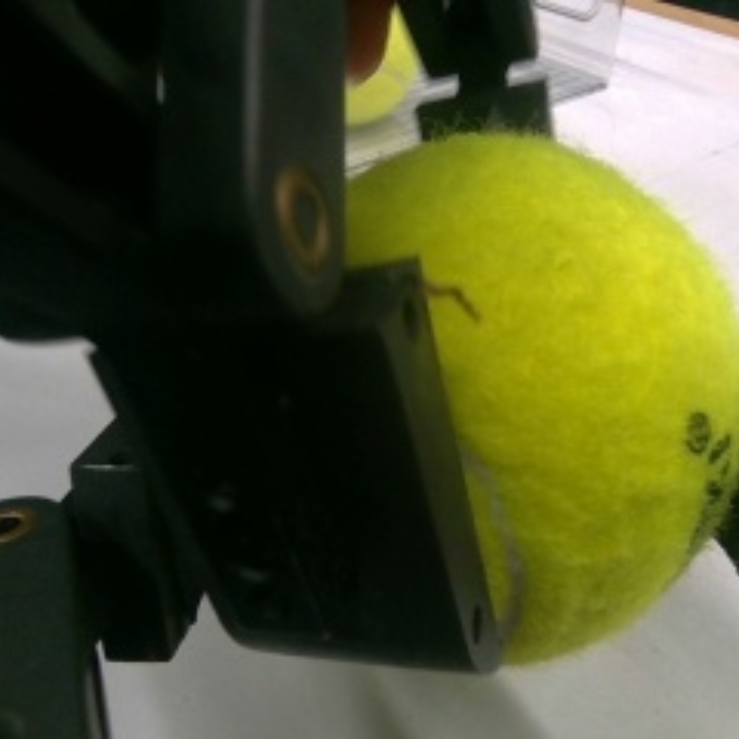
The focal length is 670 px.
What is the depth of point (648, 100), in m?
0.348
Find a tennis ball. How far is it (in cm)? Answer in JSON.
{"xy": [592, 346], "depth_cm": 6.3}
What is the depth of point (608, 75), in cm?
36.5
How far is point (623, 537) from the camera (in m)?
0.067
